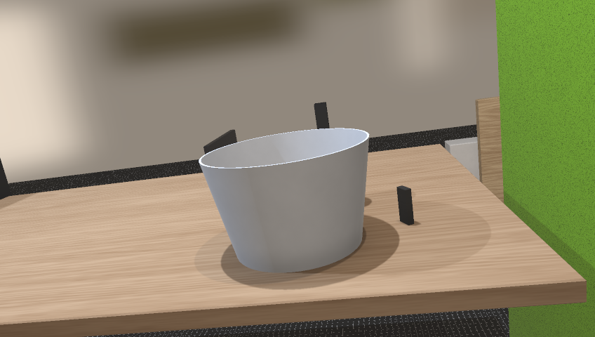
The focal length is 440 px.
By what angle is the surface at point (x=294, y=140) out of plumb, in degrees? ~10°
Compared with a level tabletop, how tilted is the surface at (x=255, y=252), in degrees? ~80°
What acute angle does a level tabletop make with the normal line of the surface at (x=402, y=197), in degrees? ~0°
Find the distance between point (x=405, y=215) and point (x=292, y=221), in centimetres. ~22 centimeters
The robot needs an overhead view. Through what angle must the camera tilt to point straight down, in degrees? ~77°
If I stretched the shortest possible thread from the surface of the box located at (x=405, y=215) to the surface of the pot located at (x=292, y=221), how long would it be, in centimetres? ~6 centimeters
